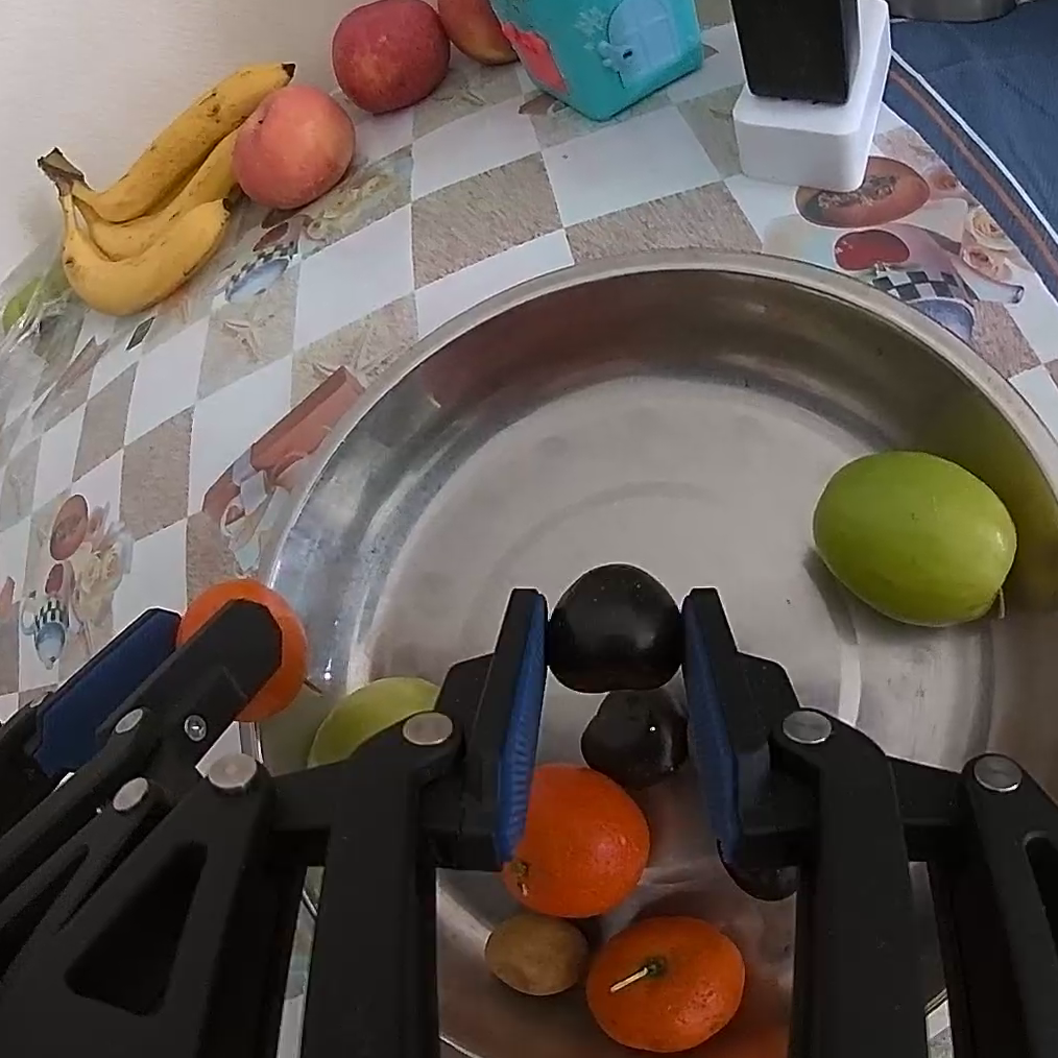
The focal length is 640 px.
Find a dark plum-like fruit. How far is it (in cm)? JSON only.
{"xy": [616, 627], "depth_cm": 10.9}
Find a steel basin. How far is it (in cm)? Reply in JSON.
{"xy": [976, 375], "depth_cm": 13.7}
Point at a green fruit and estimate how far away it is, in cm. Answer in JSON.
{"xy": [915, 538], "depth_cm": 12.6}
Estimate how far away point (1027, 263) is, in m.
0.178
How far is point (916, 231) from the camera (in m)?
0.197
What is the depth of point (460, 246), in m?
0.252
